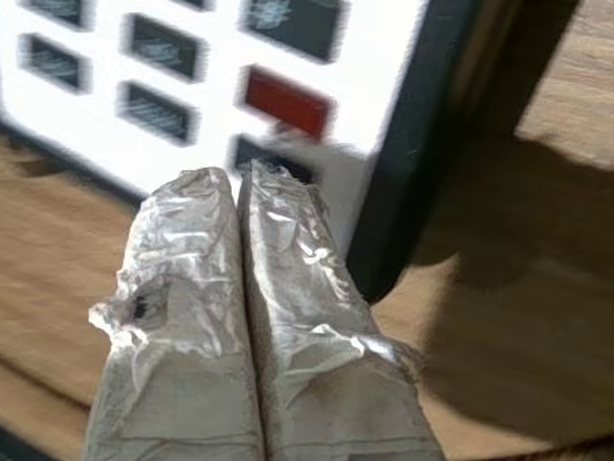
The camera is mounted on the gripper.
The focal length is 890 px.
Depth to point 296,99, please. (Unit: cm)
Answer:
12.4 centimeters.
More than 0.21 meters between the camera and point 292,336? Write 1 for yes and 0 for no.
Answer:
0
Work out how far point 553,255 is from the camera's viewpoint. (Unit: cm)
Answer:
16.0 centimeters.
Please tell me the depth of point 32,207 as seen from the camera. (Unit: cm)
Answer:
21.2 centimeters.
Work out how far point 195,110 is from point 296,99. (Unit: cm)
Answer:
1.8 centimeters.
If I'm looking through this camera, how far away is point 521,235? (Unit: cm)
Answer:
16.1 centimeters.
